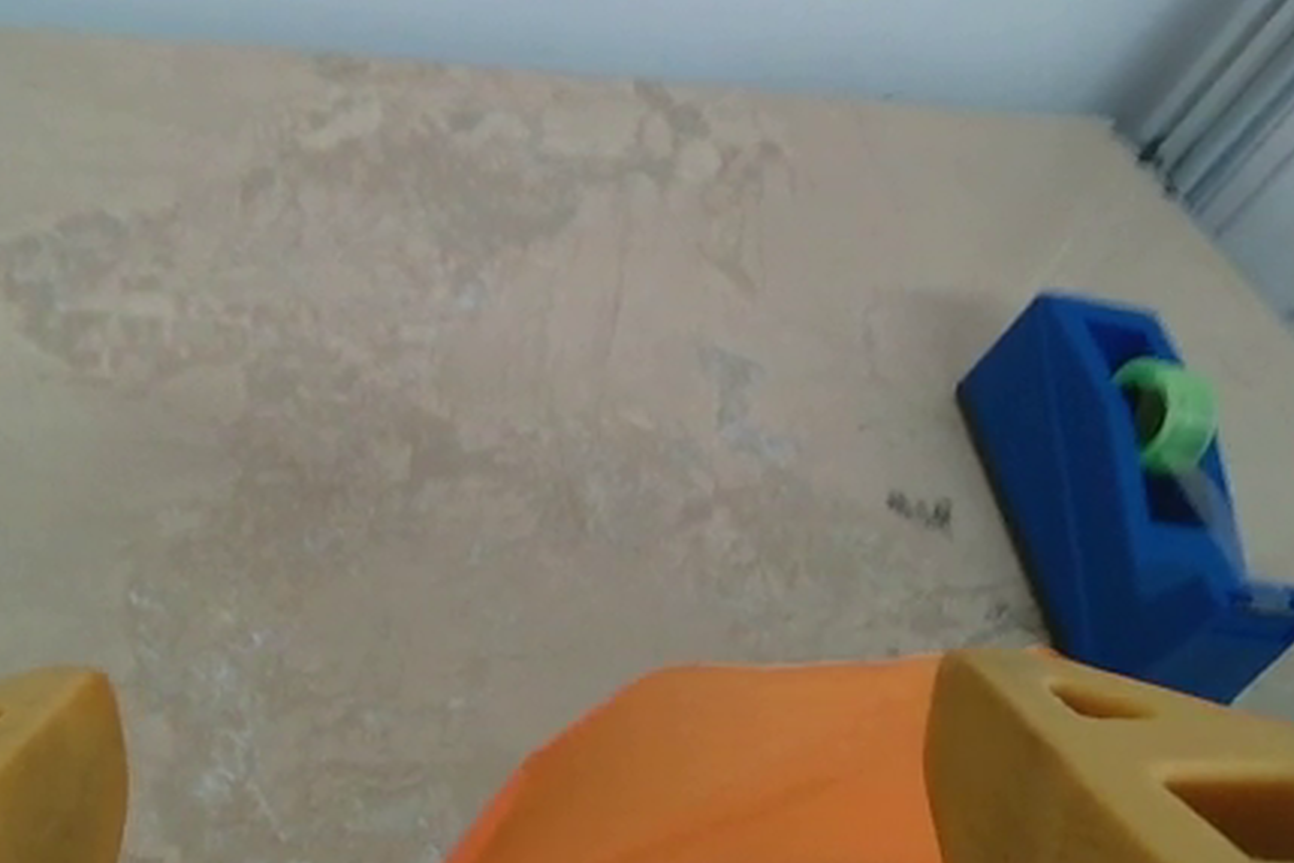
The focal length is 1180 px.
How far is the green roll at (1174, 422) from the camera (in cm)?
43.5
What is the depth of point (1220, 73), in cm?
76.9
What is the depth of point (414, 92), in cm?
55.6
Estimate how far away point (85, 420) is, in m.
0.38
